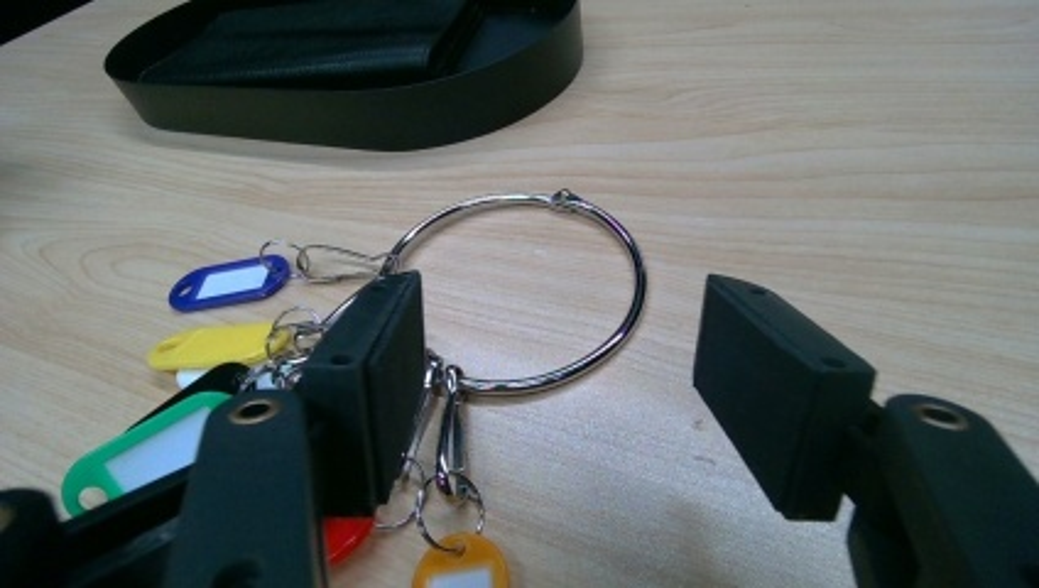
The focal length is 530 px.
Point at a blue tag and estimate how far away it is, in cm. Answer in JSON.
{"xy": [236, 282], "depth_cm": 19.4}
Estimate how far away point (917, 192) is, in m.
0.173
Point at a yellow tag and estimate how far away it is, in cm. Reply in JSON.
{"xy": [479, 562], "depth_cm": 11.5}
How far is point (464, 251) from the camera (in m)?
0.189
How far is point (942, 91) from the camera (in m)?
0.207
